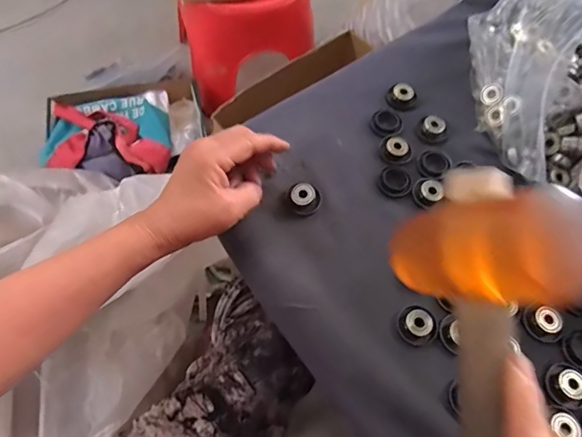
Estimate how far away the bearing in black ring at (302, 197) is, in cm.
42.7
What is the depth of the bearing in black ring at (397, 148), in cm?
46.0
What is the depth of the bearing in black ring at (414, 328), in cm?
38.0
